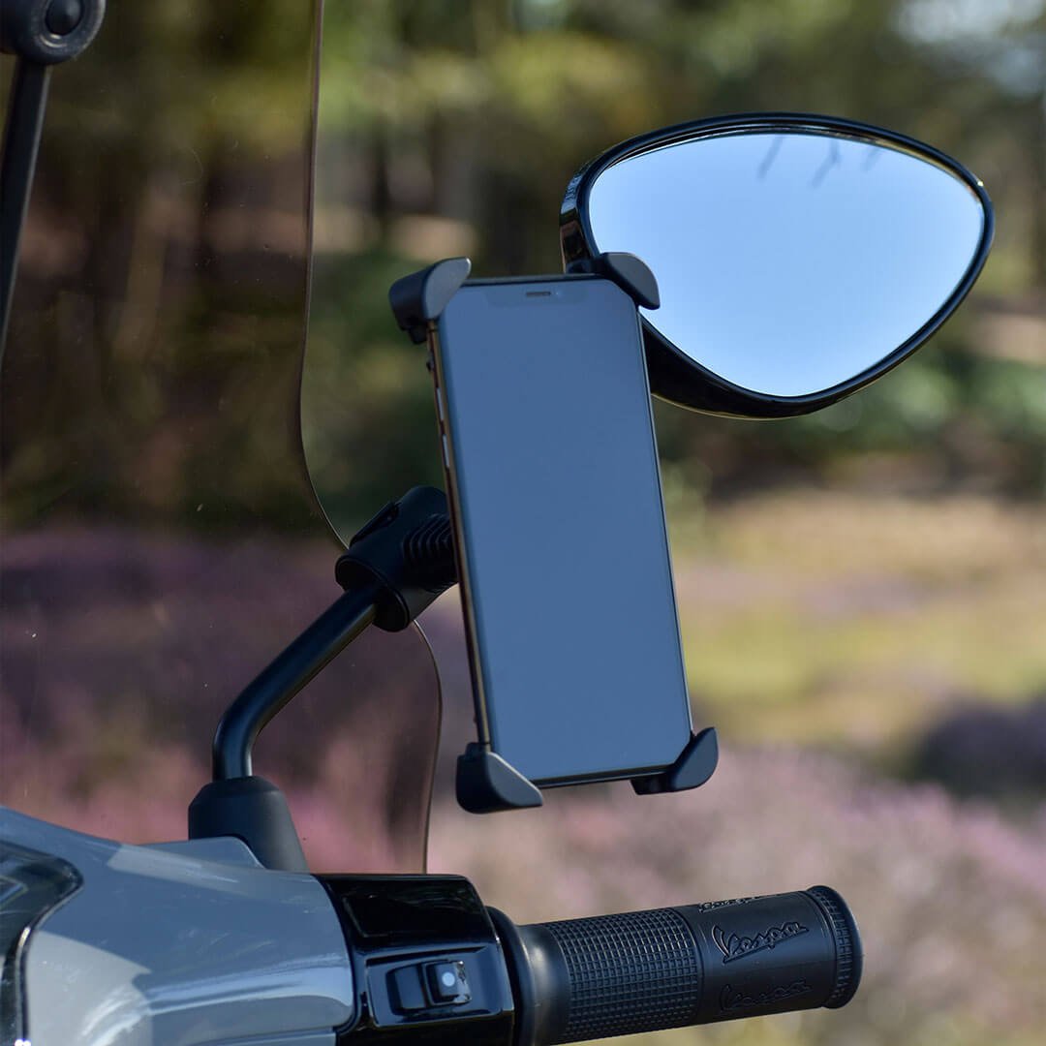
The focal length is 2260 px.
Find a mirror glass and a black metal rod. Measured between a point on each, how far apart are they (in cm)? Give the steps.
Mirror glass: at (791, 250), depth ~ 78.8 cm
Black metal rod: at (287, 680), depth ~ 75.0 cm
Gap across the image ~ 22.6 cm
Depth gap = 78.8 - 75.0 = 3.8 cm
Distance = sqrt(gap across the image**2 + depth gap**2) = sqrt(22.6**2 + 3.8**2) = 22.9 cm
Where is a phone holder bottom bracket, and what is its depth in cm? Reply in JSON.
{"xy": [521, 793], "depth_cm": 60.2}
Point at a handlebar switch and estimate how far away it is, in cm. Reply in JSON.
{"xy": [422, 962], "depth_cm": 66.2}
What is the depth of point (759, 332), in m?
0.76
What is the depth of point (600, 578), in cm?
63.3
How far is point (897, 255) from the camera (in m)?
0.83
